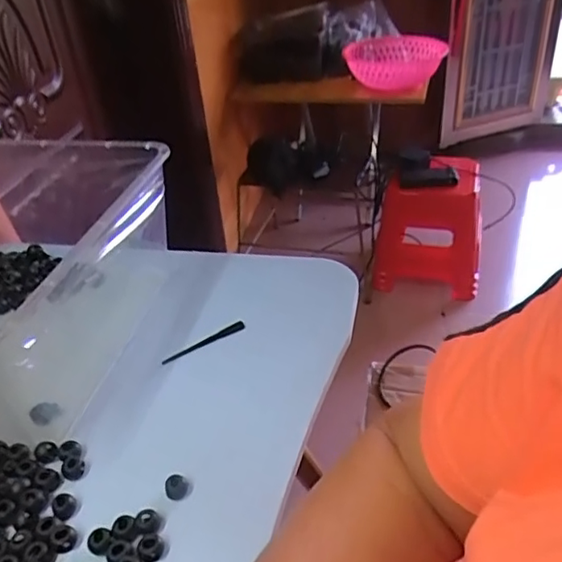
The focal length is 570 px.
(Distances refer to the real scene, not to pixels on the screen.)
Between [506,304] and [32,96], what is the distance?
1758mm

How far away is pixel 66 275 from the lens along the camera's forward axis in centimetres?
65.0

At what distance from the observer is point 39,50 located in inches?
49.85

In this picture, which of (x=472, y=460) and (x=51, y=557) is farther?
(x=51, y=557)

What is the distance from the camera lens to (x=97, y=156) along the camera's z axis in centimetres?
61.9

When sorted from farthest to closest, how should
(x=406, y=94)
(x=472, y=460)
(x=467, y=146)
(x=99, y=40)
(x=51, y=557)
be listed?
(x=467, y=146) > (x=406, y=94) > (x=99, y=40) > (x=51, y=557) > (x=472, y=460)

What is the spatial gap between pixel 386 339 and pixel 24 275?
1422 millimetres

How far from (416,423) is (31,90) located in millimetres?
1211

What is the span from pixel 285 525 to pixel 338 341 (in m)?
0.279

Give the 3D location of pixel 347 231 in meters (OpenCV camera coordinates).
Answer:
(0.230, -0.171, 1.972)

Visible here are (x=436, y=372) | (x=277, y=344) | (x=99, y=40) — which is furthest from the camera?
(x=99, y=40)

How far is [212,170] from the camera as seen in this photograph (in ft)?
6.506

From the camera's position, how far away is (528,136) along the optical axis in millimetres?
2482

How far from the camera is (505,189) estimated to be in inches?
70.90

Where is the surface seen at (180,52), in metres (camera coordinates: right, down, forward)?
(-0.300, -0.684, 1.709)

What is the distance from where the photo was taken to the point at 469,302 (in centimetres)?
178.6

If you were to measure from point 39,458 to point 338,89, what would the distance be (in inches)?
74.88

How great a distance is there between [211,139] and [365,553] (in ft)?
6.181

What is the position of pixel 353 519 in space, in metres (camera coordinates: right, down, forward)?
(0.036, 0.119, 0.284)

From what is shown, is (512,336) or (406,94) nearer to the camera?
(512,336)

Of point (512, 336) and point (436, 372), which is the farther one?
point (436, 372)

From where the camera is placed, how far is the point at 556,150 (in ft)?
8.131

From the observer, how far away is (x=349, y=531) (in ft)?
0.920
